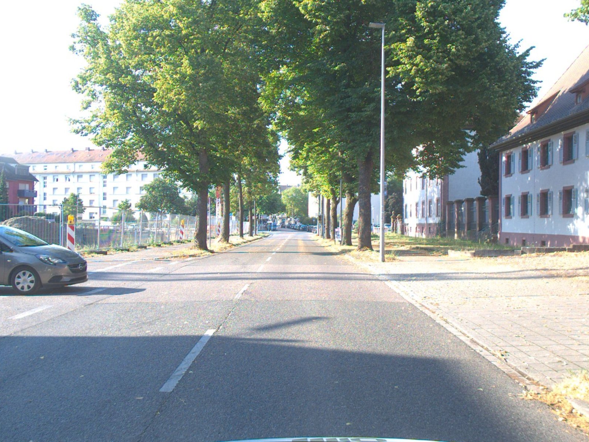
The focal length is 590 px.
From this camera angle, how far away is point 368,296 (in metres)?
11.5

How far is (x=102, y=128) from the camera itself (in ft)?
105

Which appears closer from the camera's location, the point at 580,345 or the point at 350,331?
the point at 580,345

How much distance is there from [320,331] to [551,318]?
3.55 m

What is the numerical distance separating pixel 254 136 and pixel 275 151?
17.1 metres

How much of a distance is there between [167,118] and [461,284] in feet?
68.2

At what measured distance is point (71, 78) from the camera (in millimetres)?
28354

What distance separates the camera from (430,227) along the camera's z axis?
6889cm

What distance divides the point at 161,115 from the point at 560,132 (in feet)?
75.4

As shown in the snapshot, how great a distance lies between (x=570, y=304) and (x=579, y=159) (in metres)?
25.4

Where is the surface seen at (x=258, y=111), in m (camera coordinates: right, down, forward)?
(-2.47, -7.12, 40.58)

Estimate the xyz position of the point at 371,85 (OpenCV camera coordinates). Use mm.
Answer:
(3297, -5526, 25284)

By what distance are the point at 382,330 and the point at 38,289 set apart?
27.3 feet

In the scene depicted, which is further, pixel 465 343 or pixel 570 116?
pixel 570 116

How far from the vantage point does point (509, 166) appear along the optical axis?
43767mm

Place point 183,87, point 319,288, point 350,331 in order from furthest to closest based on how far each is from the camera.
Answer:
point 183,87 > point 319,288 > point 350,331

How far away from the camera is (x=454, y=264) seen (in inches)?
751

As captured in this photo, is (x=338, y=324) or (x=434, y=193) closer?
(x=338, y=324)

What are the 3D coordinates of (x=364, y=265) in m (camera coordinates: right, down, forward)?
(2.36, 1.40, 19.87)

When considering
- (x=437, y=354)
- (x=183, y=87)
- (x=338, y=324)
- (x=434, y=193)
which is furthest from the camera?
(x=434, y=193)

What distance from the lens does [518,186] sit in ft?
136

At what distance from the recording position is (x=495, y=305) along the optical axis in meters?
10.2

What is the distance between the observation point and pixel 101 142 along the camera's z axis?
30.8 m
